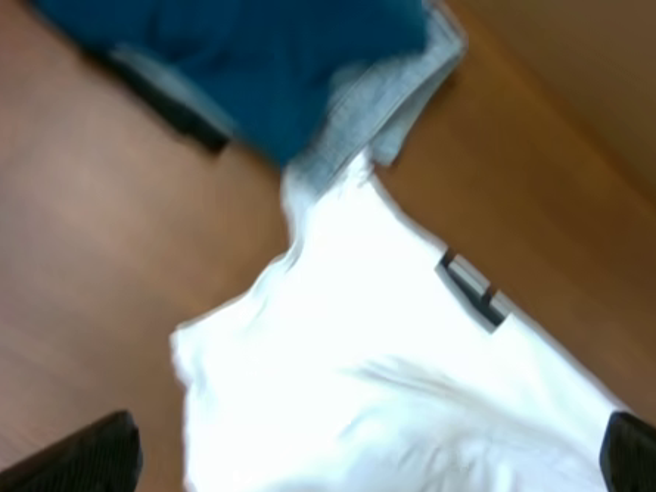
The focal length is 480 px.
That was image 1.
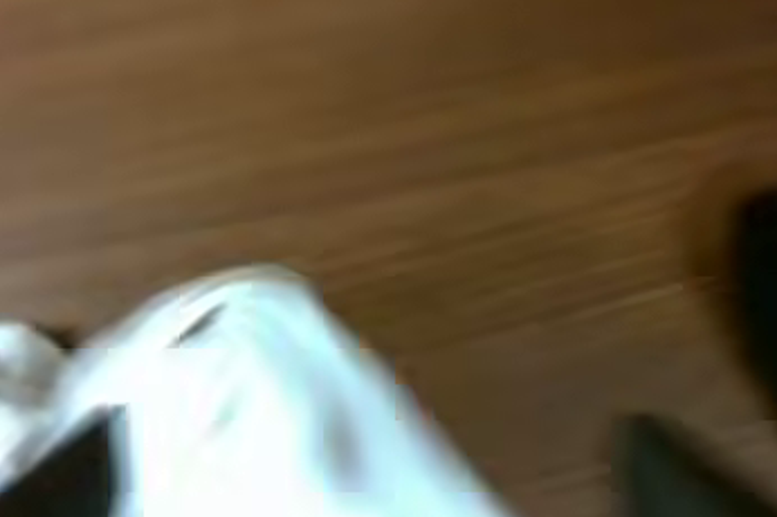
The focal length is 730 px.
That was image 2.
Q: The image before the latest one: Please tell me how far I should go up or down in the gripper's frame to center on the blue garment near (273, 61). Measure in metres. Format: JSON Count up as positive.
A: {"up_m": 0.054}
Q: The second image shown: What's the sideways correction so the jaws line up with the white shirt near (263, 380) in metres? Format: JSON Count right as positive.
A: {"right_m": -0.035}
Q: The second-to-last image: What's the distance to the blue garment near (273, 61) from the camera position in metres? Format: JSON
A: {"result_m": 0.340}
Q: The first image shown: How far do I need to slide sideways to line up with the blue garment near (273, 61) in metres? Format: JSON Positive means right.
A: {"right_m": -0.073}
